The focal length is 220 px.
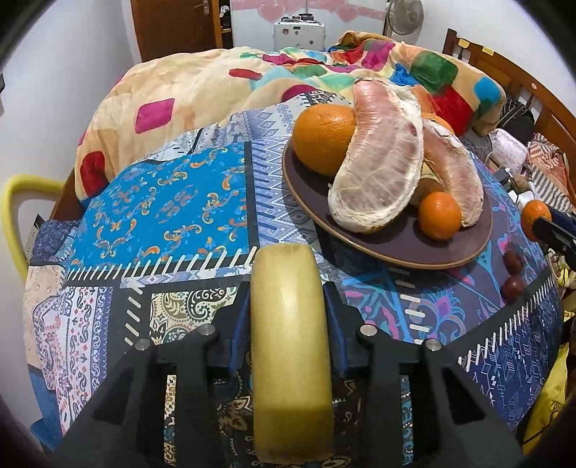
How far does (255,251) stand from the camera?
0.471 ft

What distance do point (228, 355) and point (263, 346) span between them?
0.019 metres

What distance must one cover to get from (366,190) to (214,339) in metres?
0.109

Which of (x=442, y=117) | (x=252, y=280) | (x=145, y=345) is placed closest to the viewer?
(x=145, y=345)

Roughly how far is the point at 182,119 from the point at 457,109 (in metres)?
0.659

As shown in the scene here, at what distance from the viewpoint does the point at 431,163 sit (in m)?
0.145

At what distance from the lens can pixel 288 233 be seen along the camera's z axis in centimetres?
15.1

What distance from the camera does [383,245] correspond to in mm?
127

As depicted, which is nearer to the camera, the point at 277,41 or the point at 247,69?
the point at 247,69

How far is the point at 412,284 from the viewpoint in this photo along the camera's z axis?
0.413 ft

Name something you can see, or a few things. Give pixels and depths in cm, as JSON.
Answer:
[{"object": "brown plate", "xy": [396, 248], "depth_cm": 12.4}, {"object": "patterned bedspread", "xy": [158, 202], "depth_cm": 17.1}]

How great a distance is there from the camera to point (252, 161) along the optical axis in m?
0.197

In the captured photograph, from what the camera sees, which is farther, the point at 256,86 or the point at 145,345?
the point at 256,86

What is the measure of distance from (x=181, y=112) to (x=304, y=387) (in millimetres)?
455

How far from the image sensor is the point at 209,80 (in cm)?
38.5

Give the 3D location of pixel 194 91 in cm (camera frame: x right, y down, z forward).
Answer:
(-19.6, -29.4, 36.4)

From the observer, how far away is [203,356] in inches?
2.49

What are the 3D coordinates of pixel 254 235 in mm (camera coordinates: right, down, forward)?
(-23, 2, 151)
